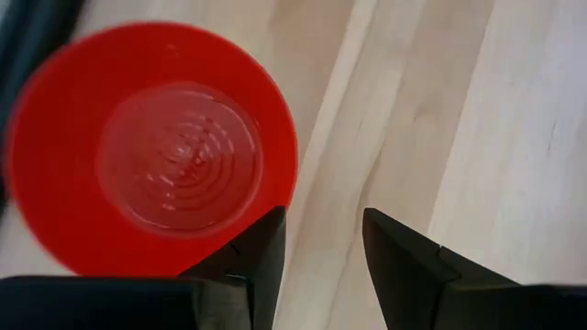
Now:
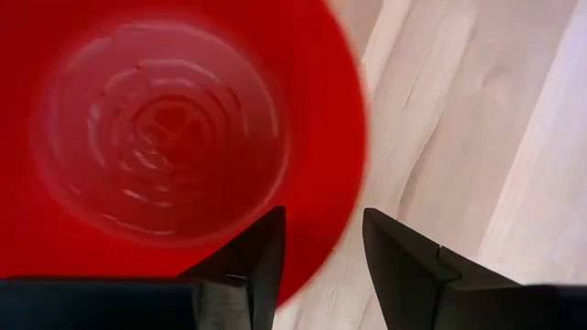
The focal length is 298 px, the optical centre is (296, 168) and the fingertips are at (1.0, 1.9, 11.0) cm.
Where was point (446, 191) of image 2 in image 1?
[393, 197]
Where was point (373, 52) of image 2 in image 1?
[329, 101]
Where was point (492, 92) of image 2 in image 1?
[421, 124]
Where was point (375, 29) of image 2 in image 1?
[330, 84]
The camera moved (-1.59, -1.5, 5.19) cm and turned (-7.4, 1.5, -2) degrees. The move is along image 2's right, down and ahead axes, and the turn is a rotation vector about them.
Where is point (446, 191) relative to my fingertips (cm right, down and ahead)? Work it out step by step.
In image 1: (393, 197)
Lens distortion: small
With the camera's turn undone = (393, 197) rotated by (7.4, -1.5, 2) degrees = (384, 162)
Parallax in x = 384 − 446 = -62 px
Pixels from centre = 384 − 296 = 88 px
Depth = (focal length × move right − pixels from centre × move ahead) ÷ parallax = (298 × (-1.59) − 88 × 5.19) ÷ (-62) = (-473.82 − 456.72) ÷ (-62) = -930.54 ÷ (-62) = 15.0 cm
Right of the camera = (x − centre x) × depth ÷ focal length = (446 − 296) × 15.0 ÷ 298 = 7.6 cm
Down from the camera = (y − centre y) × depth ÷ focal length = (191 − 168) × 15.0 ÷ 298 = 1.2 cm
From the fingertips = (right, down, depth) − fingertips = (7.6, 1.2, 15.0) − (1.0, 1.9, 11.0) = (6.6, -0.7, 4.0) cm
Between the fingers? no
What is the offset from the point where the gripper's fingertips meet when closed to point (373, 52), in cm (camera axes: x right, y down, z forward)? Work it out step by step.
In image 1: (329, 101)
Lens distortion: small
With the camera's turn undone = (329, 101) rotated by (7.4, -1.5, 2) degrees = (325, 60)
Parallax in x = 325 − 373 = -48 px
Pixels from centre = 325 − 296 = 29 px
Depth = (focal length × move right − pixels from centre × move ahead) ÷ parallax = (298 × (-1.59) − 29 × 5.19) ÷ (-48) = (-473.82 − 150.51) ÷ (-48) = -624.33 ÷ (-48) = 13.0 cm
Right of the camera = (x − centre x) × depth ÷ focal length = (373 − 296) × 13.0 ÷ 298 = 3.4 cm
Down from the camera = (y − centre y) × depth ÷ focal length = (52 − 168) × 13.0 ÷ 298 = -5.1 cm
From the fingertips = (right, down, depth) − fingertips = (3.4, -5.1, 13.0) − (1.0, 1.9, 11.0) = (2.4, -7.0, 2.0) cm
Between the fingers? no
